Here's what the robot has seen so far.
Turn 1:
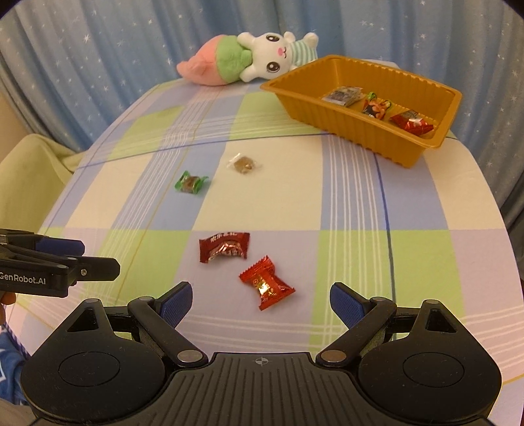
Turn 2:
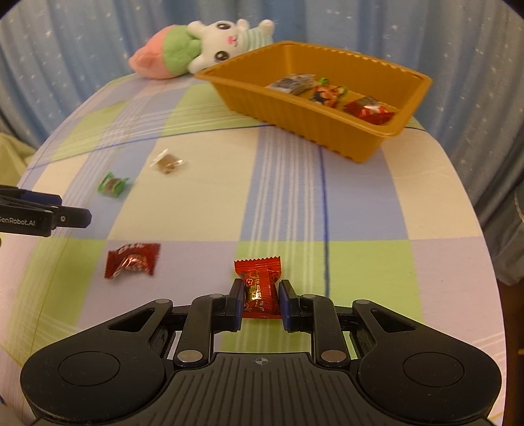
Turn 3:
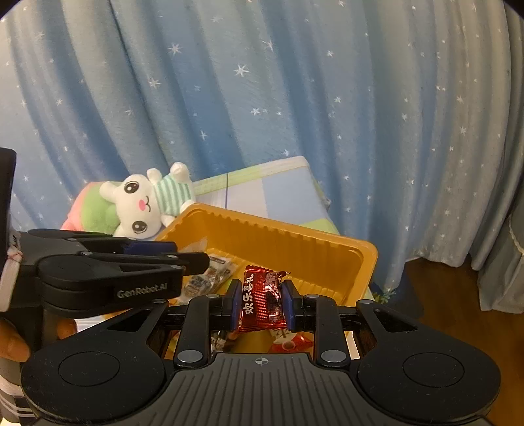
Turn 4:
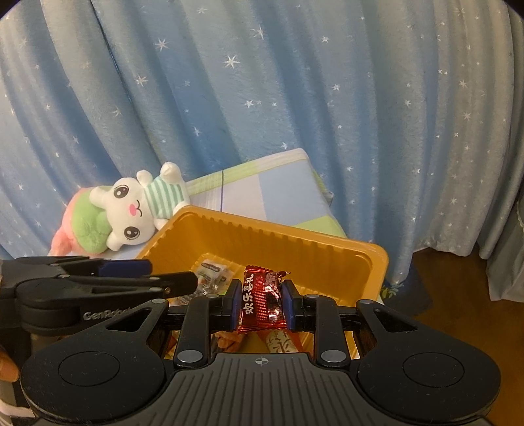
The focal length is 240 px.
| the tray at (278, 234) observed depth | 245 millimeters |
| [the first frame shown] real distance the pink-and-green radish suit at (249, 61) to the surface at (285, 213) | 419 millimeters |
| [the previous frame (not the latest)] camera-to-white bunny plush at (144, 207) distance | 409 millimeters |
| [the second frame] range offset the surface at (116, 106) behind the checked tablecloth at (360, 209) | 230 millimeters |
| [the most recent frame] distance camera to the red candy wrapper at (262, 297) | 137 millimeters |
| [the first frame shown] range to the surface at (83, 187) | 417 millimeters |
